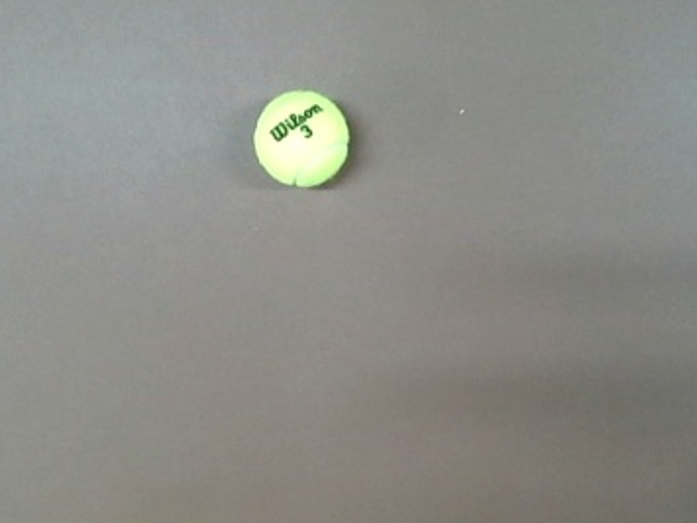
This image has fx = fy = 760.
object width the ball at column 303, row 130 - 67 mm.
distance from camera to the ball at column 303, row 130 - 532 mm.
